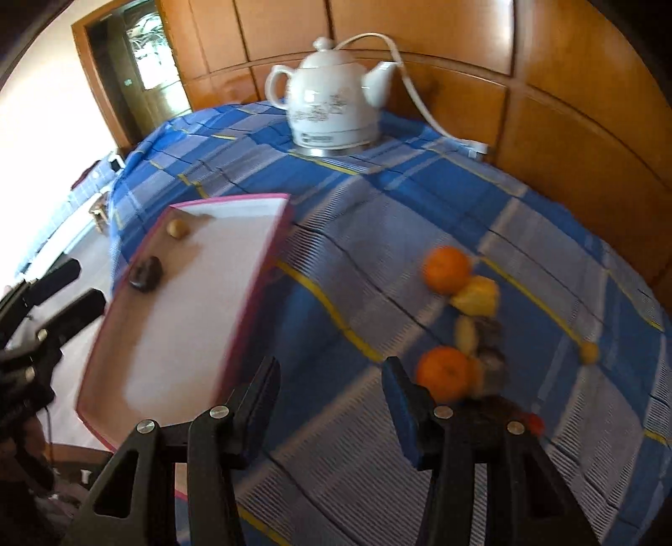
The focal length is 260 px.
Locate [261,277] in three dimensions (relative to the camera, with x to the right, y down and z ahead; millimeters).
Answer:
(-59, -13, 217)

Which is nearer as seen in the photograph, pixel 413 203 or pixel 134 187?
pixel 413 203

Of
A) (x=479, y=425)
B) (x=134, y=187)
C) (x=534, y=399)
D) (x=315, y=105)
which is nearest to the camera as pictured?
(x=479, y=425)

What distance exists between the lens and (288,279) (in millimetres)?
231

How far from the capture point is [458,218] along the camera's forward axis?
0.264 m

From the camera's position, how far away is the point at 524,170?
30.6 cm

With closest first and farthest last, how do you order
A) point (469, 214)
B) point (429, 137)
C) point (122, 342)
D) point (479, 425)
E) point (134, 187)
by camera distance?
1. point (479, 425)
2. point (122, 342)
3. point (469, 214)
4. point (429, 137)
5. point (134, 187)

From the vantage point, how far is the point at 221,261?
0.856 ft

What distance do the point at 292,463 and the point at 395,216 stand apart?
0.839ft

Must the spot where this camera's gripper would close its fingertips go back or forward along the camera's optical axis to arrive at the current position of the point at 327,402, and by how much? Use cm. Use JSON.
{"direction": "forward", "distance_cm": 4.8}

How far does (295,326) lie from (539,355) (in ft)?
0.724

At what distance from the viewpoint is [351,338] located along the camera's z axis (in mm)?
203

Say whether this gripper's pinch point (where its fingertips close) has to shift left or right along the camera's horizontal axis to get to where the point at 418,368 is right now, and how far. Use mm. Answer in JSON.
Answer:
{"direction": "right", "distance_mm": 61}

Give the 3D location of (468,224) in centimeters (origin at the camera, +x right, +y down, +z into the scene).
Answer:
(15.9, -8.0, 26.0)

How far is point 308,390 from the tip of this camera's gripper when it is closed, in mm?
66

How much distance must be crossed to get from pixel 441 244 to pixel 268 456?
250mm

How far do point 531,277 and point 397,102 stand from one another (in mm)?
414

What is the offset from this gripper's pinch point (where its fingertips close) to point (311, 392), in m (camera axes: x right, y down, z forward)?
(-0.015, 0.037, 0.052)

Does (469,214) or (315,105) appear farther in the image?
(315,105)

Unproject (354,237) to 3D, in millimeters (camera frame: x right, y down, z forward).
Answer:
(24, -55, 250)

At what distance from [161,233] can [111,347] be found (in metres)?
0.165

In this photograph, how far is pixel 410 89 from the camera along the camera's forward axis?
0.284 meters

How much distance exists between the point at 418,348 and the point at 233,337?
5.62 inches

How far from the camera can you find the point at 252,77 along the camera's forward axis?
60.6 cm

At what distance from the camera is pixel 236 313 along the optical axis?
222mm

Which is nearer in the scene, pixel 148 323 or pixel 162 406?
pixel 162 406

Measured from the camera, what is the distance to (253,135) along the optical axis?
1.423ft
